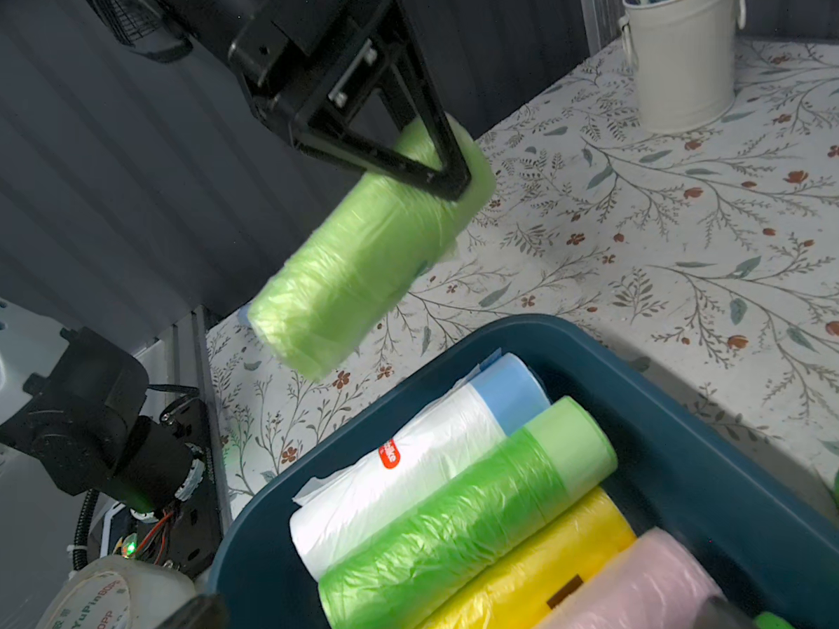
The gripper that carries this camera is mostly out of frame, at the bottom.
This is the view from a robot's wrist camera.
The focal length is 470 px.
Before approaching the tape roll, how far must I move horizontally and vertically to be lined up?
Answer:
262 millimetres to the left, then 211 millimetres down
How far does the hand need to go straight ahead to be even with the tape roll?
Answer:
roughly 145 millimetres
